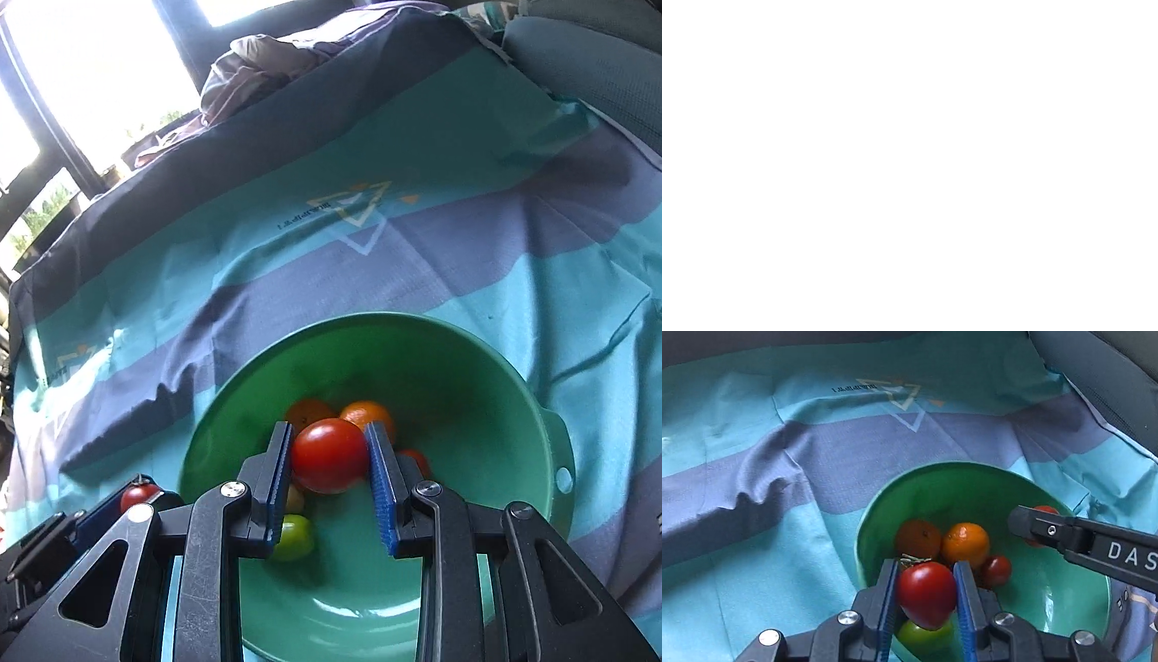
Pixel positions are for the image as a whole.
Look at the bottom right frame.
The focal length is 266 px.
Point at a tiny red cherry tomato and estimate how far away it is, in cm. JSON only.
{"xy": [996, 569], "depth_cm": 22.8}
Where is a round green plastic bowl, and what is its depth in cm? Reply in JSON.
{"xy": [1080, 608], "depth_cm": 19.2}
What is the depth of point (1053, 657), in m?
0.064
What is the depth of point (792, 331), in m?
0.388
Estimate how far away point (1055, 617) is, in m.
0.211
